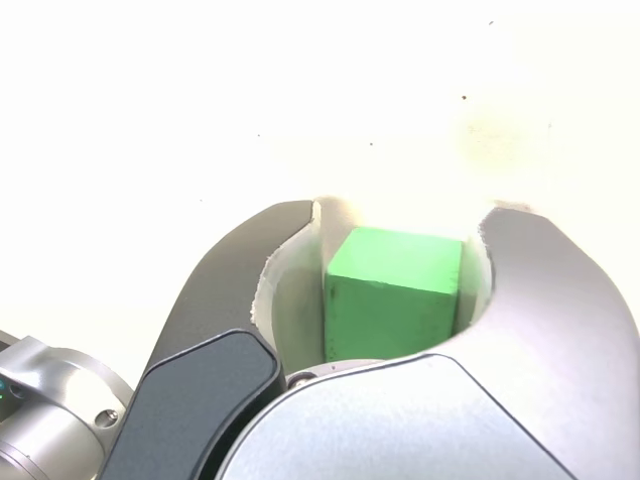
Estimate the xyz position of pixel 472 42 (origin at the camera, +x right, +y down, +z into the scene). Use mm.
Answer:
(44, -57, 114)

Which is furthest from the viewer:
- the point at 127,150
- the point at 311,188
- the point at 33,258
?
the point at 33,258

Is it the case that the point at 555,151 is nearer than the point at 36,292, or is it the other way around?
the point at 555,151

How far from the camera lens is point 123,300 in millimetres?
222

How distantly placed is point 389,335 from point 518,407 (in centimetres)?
6.1

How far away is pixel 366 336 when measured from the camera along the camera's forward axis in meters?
0.117

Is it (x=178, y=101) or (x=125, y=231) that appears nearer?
(x=178, y=101)

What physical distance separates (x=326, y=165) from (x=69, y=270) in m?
0.177

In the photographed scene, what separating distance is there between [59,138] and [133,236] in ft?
0.187

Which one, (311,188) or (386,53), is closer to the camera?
(386,53)

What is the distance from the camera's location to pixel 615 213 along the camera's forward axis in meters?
0.119

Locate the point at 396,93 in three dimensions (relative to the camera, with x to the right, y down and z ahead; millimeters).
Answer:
(25, -47, 126)

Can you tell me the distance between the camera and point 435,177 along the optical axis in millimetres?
133

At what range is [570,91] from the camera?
0.110 meters

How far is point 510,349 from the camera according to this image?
0.061 metres

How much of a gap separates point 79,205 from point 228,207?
91mm

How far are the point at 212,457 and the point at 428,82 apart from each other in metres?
0.115

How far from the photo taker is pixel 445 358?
0.197 feet

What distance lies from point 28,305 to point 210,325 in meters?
0.251

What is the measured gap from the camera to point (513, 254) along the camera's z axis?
0.079 metres

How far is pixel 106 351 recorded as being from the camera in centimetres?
24.7

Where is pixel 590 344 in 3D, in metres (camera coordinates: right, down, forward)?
(0.042, 0.016, 0.061)

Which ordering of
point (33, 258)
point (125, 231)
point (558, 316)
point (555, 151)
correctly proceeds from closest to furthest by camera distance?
1. point (558, 316)
2. point (555, 151)
3. point (125, 231)
4. point (33, 258)
